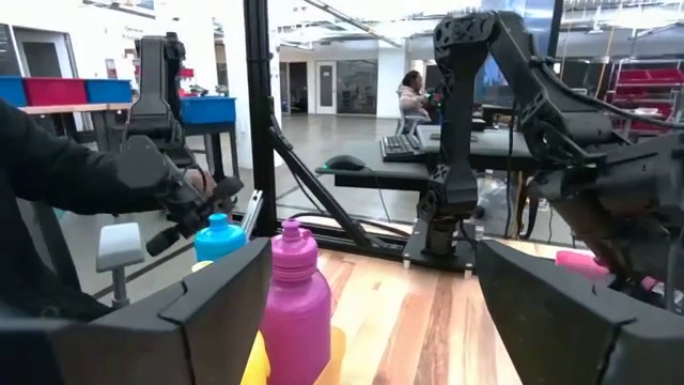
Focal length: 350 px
If a level laser beam moves downward across the image from its top, which of the blue bottle located at (x=221, y=239) or the yellow bottle located at (x=258, y=370) does it cross first?
Answer: The blue bottle
Discarding the one that sits higher in the picture, which of the yellow bottle located at (x=258, y=370) or the blue bottle located at (x=221, y=239) is kept?
Answer: The yellow bottle
